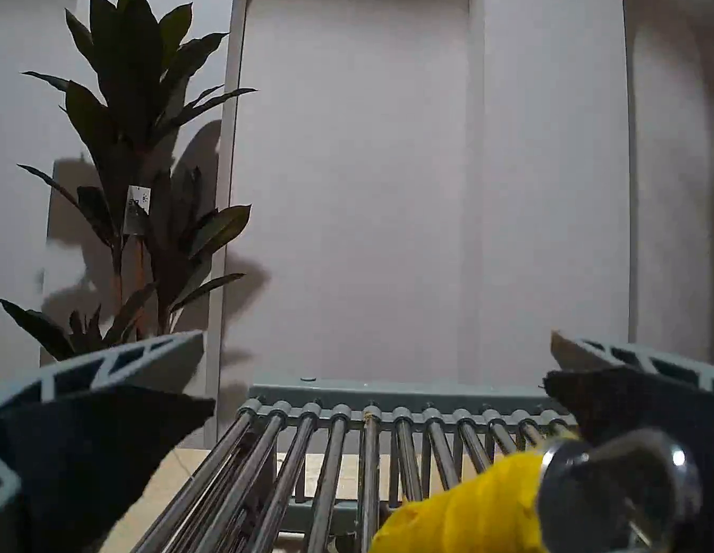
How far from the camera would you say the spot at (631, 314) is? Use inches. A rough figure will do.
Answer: 70 inches
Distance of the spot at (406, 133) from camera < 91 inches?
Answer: Yes
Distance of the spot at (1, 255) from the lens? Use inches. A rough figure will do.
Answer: 65 inches
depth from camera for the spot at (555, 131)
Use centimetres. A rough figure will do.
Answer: 154 centimetres
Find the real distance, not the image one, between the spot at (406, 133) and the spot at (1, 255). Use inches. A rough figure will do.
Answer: 56 inches
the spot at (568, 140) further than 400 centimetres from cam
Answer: No
